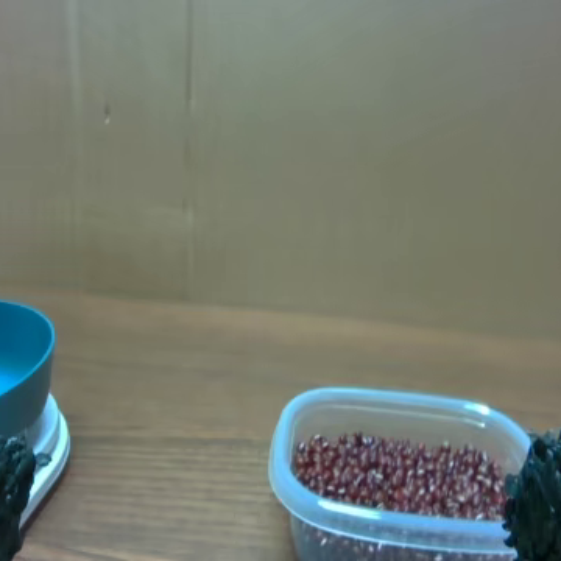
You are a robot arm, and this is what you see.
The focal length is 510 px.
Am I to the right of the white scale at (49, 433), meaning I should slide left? Yes.
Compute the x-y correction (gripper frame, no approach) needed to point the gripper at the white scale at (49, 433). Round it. Left 16 cm / down 17 cm.
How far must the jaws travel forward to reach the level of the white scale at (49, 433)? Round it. 20 cm.
